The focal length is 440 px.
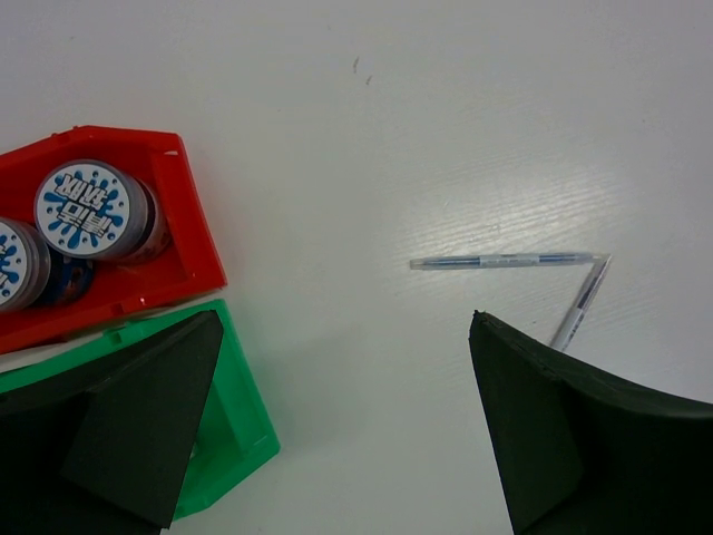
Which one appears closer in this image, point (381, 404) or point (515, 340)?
point (515, 340)

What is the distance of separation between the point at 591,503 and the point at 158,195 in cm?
31.5

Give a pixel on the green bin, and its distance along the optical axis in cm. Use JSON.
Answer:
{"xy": [240, 412], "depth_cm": 30.1}

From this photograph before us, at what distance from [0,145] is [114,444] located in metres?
0.38

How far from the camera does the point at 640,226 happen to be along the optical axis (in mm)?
357

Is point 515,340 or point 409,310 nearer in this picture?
point 515,340

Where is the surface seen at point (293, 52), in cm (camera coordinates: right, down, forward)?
(-5.5, -17.6, 35.6)

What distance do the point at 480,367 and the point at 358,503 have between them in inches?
10.13

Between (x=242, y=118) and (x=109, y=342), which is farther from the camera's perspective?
(x=242, y=118)

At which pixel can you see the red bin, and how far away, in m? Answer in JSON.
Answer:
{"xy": [167, 211], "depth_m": 0.302}

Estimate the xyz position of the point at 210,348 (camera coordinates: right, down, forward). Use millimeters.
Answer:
(-49, 26, 141)

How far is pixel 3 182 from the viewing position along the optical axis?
0.28 m

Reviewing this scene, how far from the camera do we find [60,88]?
13.81 inches

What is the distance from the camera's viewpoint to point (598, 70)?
1.188 feet

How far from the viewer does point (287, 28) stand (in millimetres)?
357

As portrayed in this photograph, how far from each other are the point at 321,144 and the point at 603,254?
247mm

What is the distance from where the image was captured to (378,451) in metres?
0.34

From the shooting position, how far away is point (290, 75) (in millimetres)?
355

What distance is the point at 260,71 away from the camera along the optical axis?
0.35m
